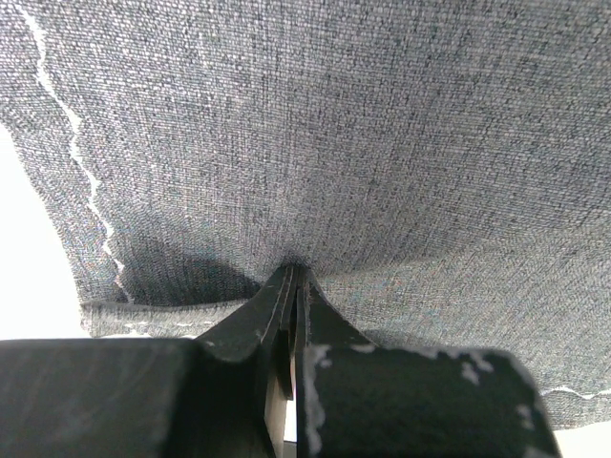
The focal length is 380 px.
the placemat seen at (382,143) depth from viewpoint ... 0.105 m
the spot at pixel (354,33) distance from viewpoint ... 0.085 m
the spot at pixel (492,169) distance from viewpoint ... 0.110 m
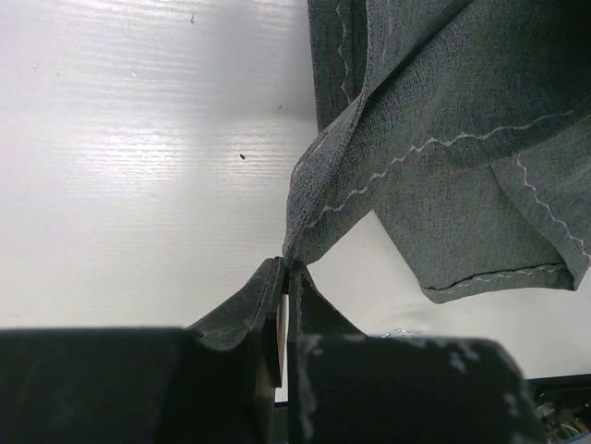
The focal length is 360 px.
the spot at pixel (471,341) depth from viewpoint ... 0.030 m
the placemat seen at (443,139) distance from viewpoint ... 0.238 m
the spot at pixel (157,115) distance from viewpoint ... 0.224 m
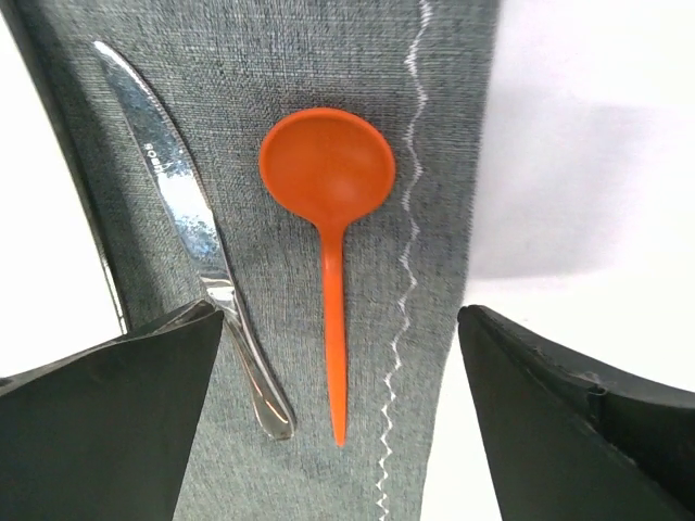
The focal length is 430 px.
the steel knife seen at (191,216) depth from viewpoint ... 0.151 m
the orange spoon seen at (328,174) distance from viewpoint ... 0.131 m
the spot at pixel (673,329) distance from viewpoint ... 0.169 m
